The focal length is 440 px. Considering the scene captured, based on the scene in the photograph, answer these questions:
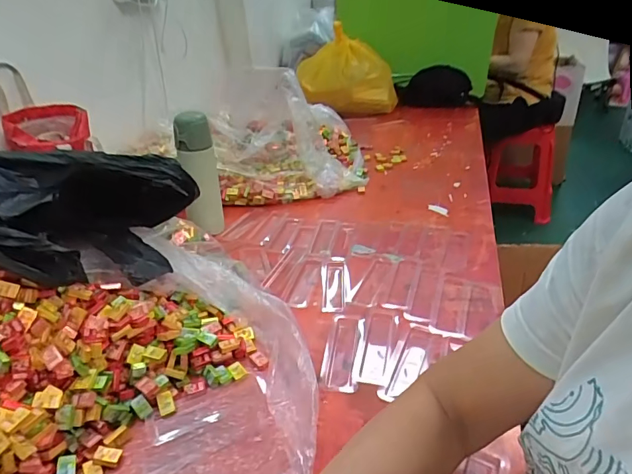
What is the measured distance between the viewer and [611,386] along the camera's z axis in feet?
0.837

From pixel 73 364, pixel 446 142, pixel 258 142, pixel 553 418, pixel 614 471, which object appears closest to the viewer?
pixel 614 471

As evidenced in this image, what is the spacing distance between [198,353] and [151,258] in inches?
5.86

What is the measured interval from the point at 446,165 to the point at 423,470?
0.913 meters

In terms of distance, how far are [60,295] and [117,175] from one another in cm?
16.9

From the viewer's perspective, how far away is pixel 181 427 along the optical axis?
19.33 inches

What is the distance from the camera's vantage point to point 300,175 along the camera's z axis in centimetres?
100.4

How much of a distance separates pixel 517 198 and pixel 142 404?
6.590ft

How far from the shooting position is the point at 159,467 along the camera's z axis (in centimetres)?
45.5

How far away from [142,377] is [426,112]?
1.374m

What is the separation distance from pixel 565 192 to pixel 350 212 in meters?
2.182

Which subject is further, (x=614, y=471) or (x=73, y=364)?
(x=73, y=364)

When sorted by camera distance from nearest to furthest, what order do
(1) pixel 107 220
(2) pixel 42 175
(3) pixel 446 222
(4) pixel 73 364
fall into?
(4) pixel 73 364, (2) pixel 42 175, (1) pixel 107 220, (3) pixel 446 222

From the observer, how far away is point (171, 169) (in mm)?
571

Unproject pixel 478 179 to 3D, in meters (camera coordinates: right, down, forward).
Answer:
(0.387, -0.136, 1.043)

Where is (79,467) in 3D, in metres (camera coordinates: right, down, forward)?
(-0.244, 0.239, 0.453)

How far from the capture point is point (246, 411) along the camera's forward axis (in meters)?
0.508

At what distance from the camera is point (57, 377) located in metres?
0.482

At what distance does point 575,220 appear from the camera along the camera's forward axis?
2483 millimetres

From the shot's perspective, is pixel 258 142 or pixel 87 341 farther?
pixel 258 142

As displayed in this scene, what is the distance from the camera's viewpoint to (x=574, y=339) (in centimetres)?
29.1

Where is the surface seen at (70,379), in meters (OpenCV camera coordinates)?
(-0.272, 0.158, 0.487)

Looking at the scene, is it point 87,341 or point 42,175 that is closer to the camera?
point 87,341
